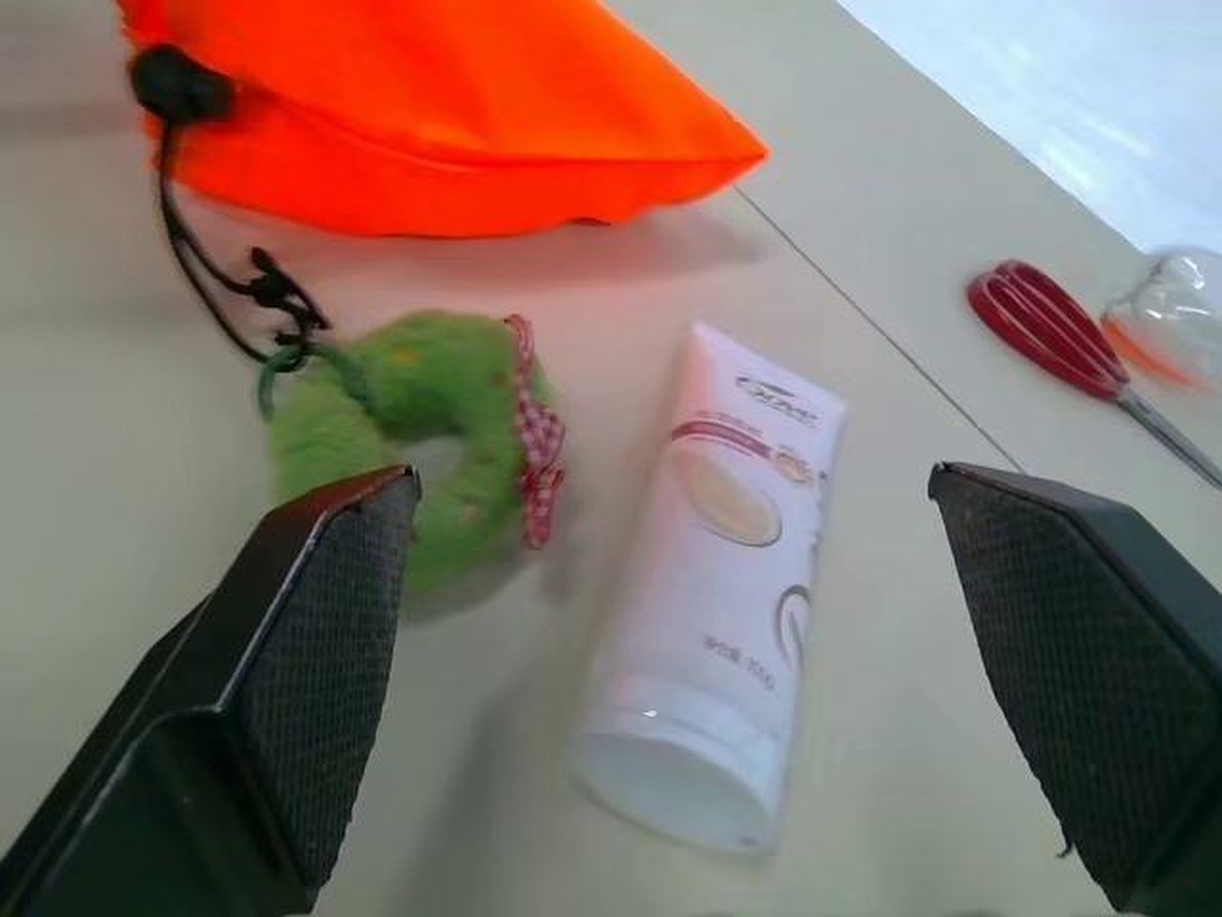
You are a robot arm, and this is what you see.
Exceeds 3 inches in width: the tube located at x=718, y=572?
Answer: No.
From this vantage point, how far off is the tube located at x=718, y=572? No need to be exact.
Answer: About 17 centimeters.
